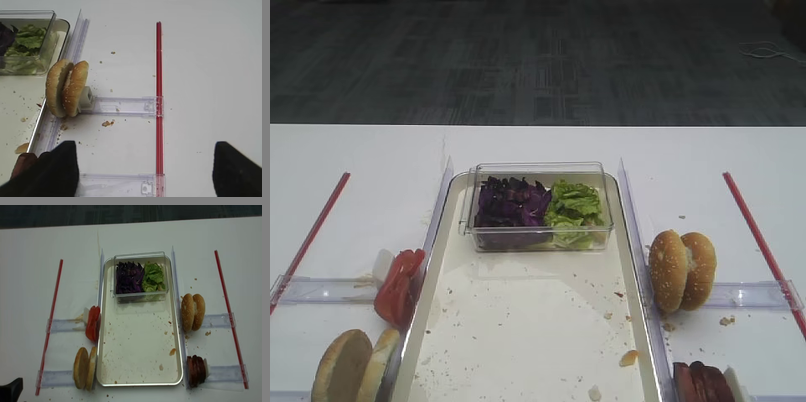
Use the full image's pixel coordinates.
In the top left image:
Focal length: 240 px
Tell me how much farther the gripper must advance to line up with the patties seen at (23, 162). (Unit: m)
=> approx. 0.146 m
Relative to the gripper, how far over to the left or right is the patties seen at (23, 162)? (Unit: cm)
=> left 14.7 cm
